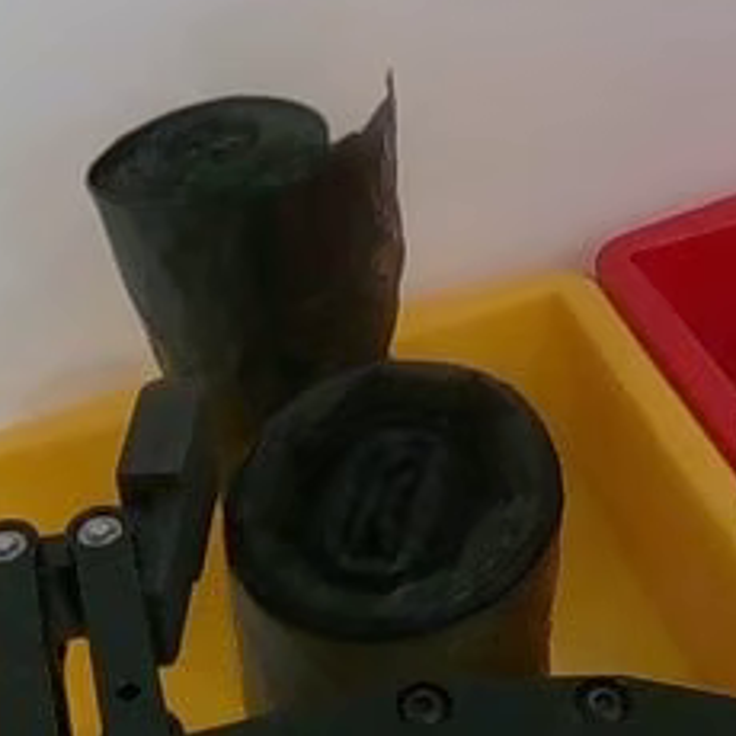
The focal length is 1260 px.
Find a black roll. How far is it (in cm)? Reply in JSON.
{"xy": [395, 504], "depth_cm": 15.7}
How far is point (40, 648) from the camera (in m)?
0.140
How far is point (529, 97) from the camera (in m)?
0.369
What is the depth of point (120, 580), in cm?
14.7
